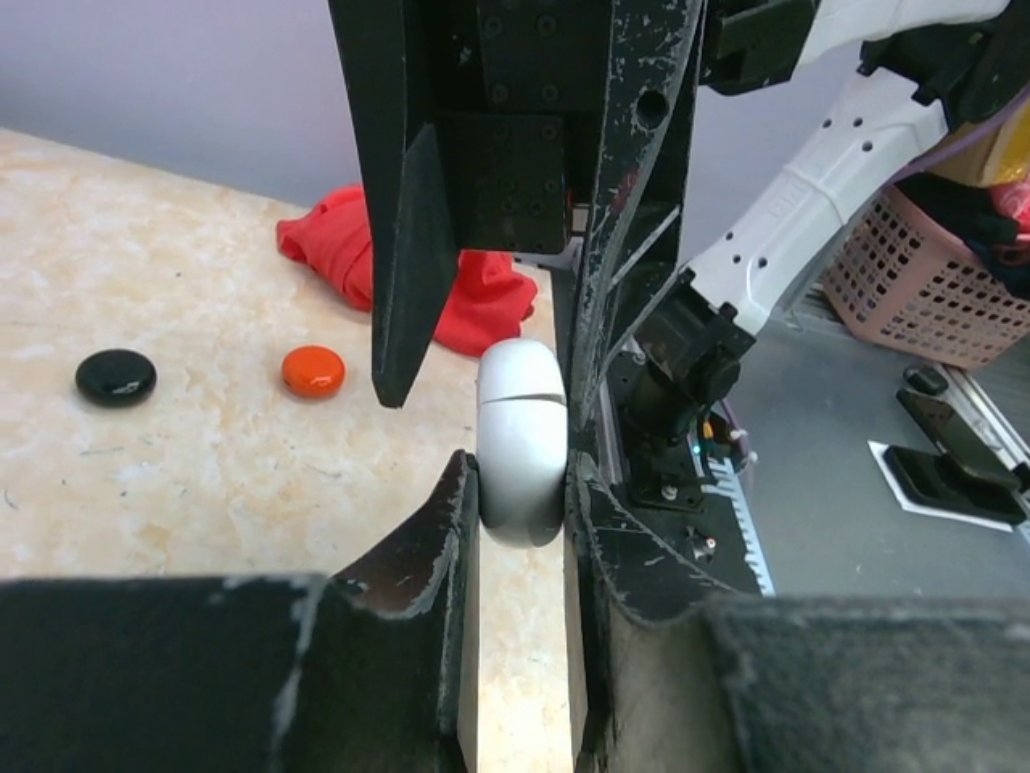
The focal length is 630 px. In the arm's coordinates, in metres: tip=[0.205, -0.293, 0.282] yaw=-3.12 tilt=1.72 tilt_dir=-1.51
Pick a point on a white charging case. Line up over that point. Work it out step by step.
White charging case: at (522, 422)
Going straight down, the gripper lands at: (527, 468)
Gap right in the picture ≈ -0.006 m
Gap up in the picture ≈ -0.007 m, ignoring height (the point only appears above the landing spot because of the viewpoint)
Picture right, in the arm's axes = (cos(yaw), sin(yaw)) = (cos(-3.12), sin(-3.12)) = (-1.000, -0.022)
Picture up, in the arm's axes = (-sin(yaw), cos(yaw)) = (0.022, -1.000)
Move = gap right × picture right + gap up × picture up = -0.006 × (-1.000, -0.022) + (-0.007) × (0.022, -1.000) = (0.006, 0.007) m
Target = tip + move = (0.205, -0.293) + (0.006, 0.007) = (0.211, -0.286) m
Length of the move = √(0.006² + 0.007²) = 0.009 m
Lined up to begin with (within 0.02 m)? 0.009 < 0.02, so yes
